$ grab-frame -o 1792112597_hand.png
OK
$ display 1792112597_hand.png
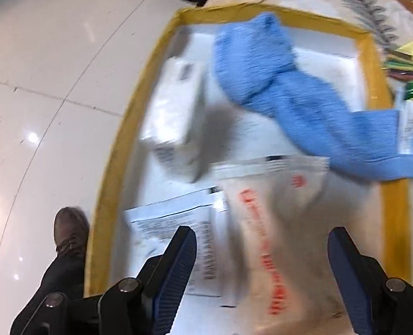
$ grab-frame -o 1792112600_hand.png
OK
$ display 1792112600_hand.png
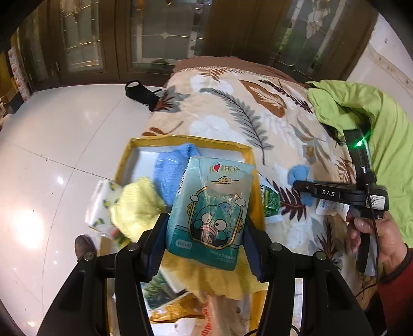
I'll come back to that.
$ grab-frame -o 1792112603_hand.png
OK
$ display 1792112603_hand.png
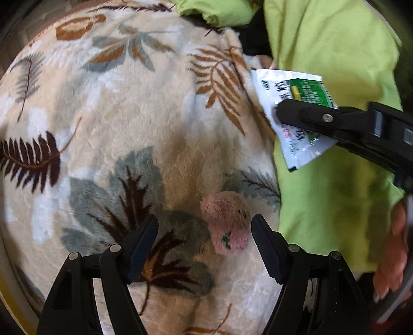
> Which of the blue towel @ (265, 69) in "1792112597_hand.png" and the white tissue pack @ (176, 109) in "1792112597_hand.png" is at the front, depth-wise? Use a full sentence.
Between the blue towel @ (265, 69) in "1792112597_hand.png" and the white tissue pack @ (176, 109) in "1792112597_hand.png", the one more in the foreground is the white tissue pack.
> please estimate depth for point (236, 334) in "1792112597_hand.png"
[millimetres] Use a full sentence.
Point (236, 334) in "1792112597_hand.png" lies at roughly 158 millimetres from the camera.
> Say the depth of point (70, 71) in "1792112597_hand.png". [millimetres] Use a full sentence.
The picture puts point (70, 71) in "1792112597_hand.png" at a depth of 812 millimetres.
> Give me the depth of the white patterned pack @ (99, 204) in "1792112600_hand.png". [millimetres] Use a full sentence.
The z-distance from the camera to the white patterned pack @ (99, 204) in "1792112600_hand.png" is 130 millimetres.
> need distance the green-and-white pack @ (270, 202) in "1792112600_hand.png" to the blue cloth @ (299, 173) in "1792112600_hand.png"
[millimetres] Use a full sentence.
The 3D distance between the green-and-white pack @ (270, 202) in "1792112600_hand.png" and the blue cloth @ (299, 173) in "1792112600_hand.png" comes to 95 millimetres.
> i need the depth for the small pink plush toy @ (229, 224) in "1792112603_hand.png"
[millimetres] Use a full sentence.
The picture puts the small pink plush toy @ (229, 224) in "1792112603_hand.png" at a depth of 123 millimetres.
